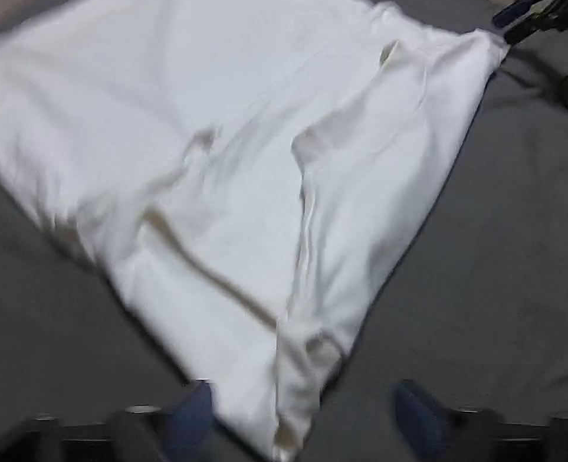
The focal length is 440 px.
Q1. what is distance of the surface at (x=185, y=150) to the camera
Answer in a sentence.
A1. The estimated depth of the surface at (x=185, y=150) from the camera is 0.287 m.

Q2. what is distance of the surface at (x=141, y=104) to the camera
Answer in a sentence.
A2. The estimated depth of the surface at (x=141, y=104) from the camera is 0.319 m.

Q3. what is distance of the surface at (x=557, y=407) to the camera
Answer in a sentence.
A3. The estimated depth of the surface at (x=557, y=407) from the camera is 0.198 m.

Q4. what is distance of the surface at (x=7, y=210) to the camera
Answer in a sentence.
A4. The estimated depth of the surface at (x=7, y=210) from the camera is 0.251 m.

Q5. what is distance of the surface at (x=500, y=304) to the camera
Answer in a sentence.
A5. The estimated depth of the surface at (x=500, y=304) from the camera is 0.240 m.

Q6. what is distance of the surface at (x=410, y=101) to the camera
Answer in a sentence.
A6. The estimated depth of the surface at (x=410, y=101) from the camera is 0.349 m.

